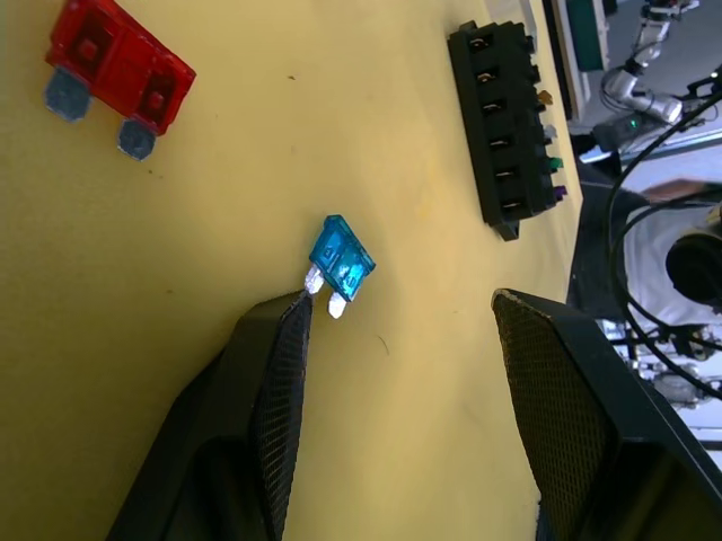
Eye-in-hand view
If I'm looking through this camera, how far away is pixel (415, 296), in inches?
About 5.6 in from the camera.
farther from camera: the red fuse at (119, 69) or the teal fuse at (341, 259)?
The teal fuse, it's more distant.
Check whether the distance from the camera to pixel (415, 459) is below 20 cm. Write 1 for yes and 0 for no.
1
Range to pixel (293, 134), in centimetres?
Pixel (293, 134) sits about 10.5 cm away.
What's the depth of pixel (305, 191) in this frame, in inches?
I'd estimate 4.1 in.
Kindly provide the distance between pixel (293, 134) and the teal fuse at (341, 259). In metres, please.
I'd say 0.032 m.
